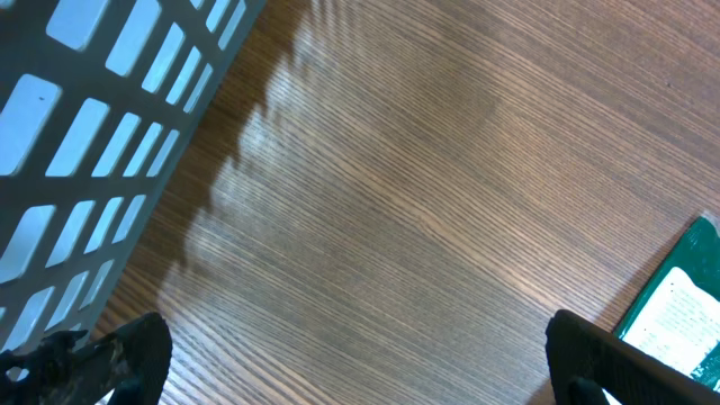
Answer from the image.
For alignment with the grey basket near (116, 63), the direction of travel is left.
To point straight at the grey basket near (116, 63), the robot's hand shifts in its camera picture up.
In the left-right direction, the large green packet near (693, 257) is displaced from the claw by 0.223m to the right.
